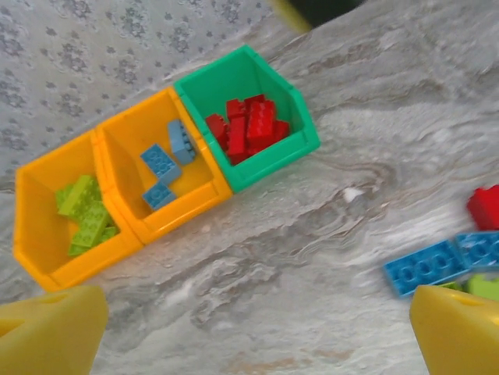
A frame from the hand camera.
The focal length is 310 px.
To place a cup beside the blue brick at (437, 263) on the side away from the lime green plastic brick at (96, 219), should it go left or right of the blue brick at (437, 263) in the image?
right

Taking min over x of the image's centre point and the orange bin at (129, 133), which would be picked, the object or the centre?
the object

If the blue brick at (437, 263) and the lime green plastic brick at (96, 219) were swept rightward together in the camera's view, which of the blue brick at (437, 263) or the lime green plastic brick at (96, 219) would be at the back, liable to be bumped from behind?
the lime green plastic brick

